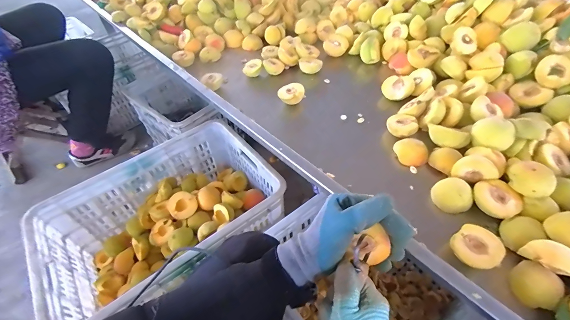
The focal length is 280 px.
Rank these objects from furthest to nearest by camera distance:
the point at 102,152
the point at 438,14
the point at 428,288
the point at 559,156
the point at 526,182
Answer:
the point at 102,152 > the point at 438,14 > the point at 428,288 > the point at 559,156 > the point at 526,182

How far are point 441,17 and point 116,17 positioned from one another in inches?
41.24

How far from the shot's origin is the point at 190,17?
0.926 metres

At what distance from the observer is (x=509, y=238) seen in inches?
15.42

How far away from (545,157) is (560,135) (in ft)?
0.197

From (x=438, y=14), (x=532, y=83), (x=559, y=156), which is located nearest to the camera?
(x=559, y=156)

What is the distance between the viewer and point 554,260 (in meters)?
0.333

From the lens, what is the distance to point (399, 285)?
0.704m

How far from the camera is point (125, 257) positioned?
76.4cm

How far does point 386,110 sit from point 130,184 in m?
0.696

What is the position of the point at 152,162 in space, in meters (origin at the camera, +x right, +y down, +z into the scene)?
(-0.367, 0.006, 0.765)

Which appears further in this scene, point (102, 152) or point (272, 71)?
point (102, 152)

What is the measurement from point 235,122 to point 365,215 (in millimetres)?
348

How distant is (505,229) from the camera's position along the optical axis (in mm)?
400

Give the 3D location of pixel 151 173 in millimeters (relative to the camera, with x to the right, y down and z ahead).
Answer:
(-377, 39, 776)

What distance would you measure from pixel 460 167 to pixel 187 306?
0.452 m

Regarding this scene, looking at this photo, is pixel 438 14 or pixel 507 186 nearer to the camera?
pixel 507 186

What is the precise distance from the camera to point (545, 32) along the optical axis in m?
0.617

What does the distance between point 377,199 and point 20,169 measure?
4.639 ft

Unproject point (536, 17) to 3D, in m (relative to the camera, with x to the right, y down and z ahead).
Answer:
(0.594, -0.337, 0.651)

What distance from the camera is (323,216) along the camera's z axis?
1.049ft

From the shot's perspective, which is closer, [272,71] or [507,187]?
[507,187]

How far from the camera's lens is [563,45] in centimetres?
60.0
